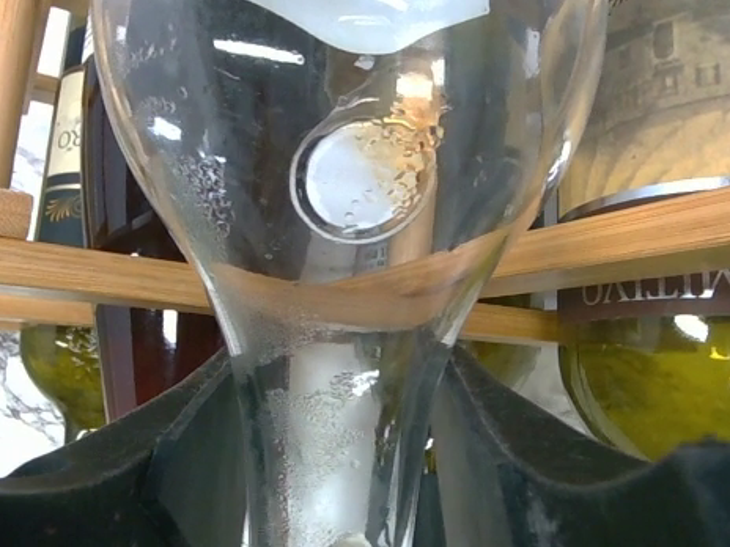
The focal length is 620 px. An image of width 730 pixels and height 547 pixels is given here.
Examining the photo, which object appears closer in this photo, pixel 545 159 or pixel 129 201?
pixel 545 159

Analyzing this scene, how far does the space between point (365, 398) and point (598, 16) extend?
7.5 cm

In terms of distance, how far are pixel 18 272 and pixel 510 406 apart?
0.089 metres

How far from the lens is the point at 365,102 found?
0.279ft

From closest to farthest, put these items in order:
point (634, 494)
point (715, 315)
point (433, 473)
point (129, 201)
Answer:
point (634, 494)
point (715, 315)
point (129, 201)
point (433, 473)

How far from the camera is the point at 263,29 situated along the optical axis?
83 millimetres

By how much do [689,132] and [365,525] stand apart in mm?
104

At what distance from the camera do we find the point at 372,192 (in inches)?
3.48

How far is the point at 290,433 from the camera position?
10.7 cm

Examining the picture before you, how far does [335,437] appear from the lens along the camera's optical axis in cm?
10.6

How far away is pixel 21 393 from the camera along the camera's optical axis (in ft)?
1.243

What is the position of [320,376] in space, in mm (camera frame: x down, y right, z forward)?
(17, -7, 103)

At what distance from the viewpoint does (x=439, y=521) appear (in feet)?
0.722

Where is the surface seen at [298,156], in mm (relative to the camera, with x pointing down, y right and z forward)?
(-17, -9, 87)

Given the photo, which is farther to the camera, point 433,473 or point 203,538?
point 433,473

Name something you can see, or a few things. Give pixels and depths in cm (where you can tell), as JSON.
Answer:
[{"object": "clear bottle", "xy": [343, 151]}, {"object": "slat", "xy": [52, 261], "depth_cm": 11.4}]

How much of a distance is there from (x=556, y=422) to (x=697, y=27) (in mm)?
98

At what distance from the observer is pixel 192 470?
93 mm
